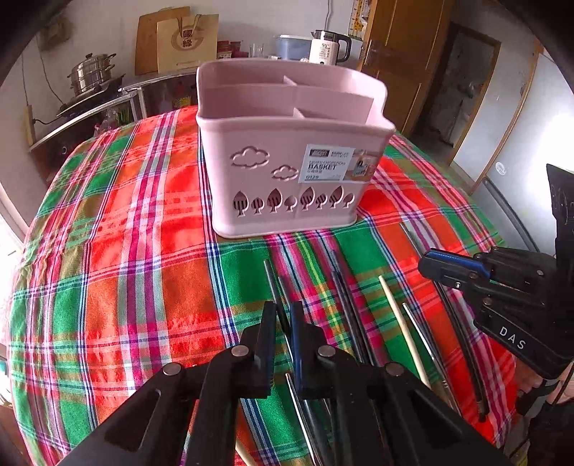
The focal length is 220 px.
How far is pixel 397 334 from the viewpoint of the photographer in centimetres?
15.7

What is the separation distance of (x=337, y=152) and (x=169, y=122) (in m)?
0.359

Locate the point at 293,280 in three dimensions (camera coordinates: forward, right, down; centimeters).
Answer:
(17.6, 0.7, 2.4)

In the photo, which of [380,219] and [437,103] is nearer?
[380,219]

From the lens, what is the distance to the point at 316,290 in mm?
173

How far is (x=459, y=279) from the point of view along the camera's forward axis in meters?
0.118

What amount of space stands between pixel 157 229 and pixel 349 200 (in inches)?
7.32

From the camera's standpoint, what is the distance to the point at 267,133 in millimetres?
123

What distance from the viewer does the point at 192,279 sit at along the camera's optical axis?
0.164m

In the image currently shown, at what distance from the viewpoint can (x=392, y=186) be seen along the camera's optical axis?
0.888ft

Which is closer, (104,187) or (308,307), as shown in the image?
(308,307)

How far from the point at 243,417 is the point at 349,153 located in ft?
0.661

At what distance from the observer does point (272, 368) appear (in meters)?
0.074

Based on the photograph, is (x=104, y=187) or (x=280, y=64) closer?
(x=280, y=64)

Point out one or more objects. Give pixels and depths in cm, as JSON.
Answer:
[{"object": "basket", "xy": [287, 151], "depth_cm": 13.8}]

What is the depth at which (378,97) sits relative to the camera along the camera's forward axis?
0.474ft

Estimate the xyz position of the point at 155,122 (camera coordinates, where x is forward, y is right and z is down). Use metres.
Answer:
(0.329, -0.258, -0.258)

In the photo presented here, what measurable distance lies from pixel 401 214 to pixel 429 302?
112 millimetres
